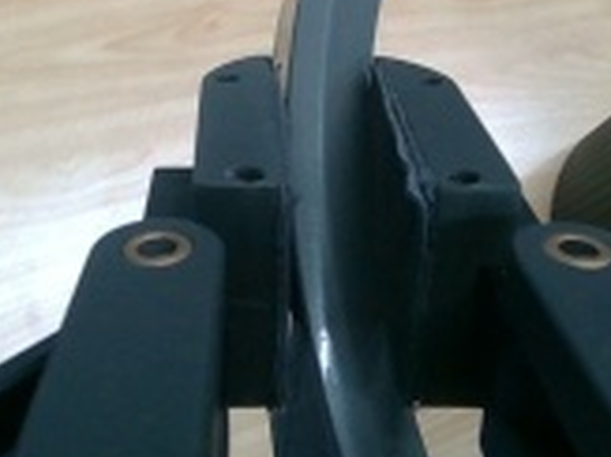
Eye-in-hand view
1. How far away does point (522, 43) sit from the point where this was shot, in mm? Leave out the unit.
505
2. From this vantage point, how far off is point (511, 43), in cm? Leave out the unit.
50.2
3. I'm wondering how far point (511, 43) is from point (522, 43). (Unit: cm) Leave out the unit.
0.8
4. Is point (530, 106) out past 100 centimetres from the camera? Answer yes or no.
No
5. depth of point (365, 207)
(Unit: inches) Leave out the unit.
3.8
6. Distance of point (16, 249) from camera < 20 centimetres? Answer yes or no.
No
